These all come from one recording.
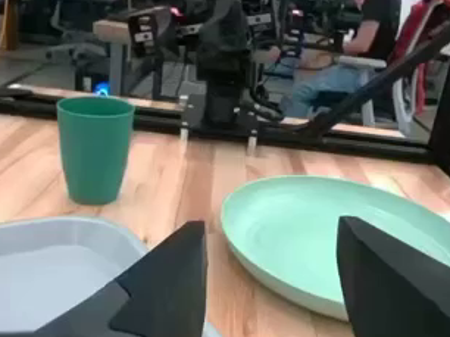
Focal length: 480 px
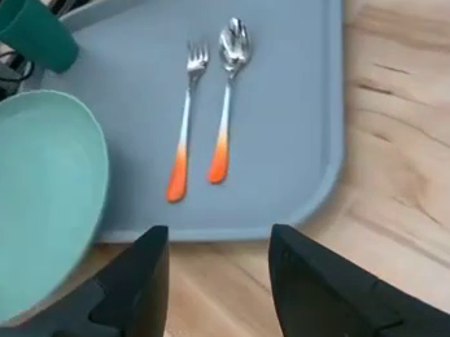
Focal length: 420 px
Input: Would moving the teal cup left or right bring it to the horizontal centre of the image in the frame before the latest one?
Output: right
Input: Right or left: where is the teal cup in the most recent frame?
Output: left
